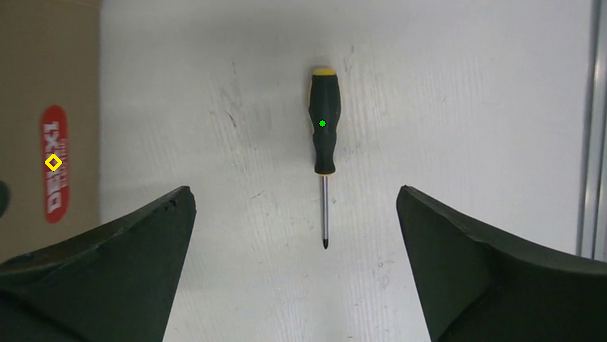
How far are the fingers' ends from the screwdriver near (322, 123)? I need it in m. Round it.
0.12 m in a straight line.
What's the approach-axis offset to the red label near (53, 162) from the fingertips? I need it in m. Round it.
That'd be 0.05 m.
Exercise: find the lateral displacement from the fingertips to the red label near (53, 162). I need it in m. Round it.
I'd say 0.15 m to the left.
